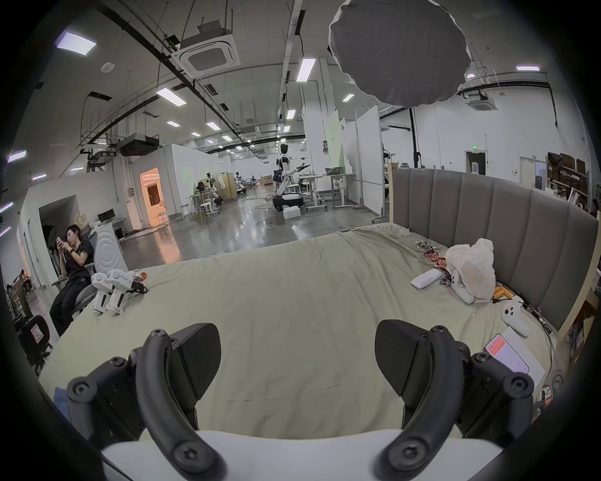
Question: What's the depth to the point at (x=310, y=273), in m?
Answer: 0.672 m from the camera.

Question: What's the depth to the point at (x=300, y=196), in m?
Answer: 3.954 m from the camera.

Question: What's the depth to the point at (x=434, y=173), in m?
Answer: 0.637 m from the camera.

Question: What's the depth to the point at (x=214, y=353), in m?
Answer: 0.084 m from the camera.

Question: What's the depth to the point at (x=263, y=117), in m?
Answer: 6.285 m from the camera.

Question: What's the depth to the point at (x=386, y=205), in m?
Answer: 2.620 m from the camera.

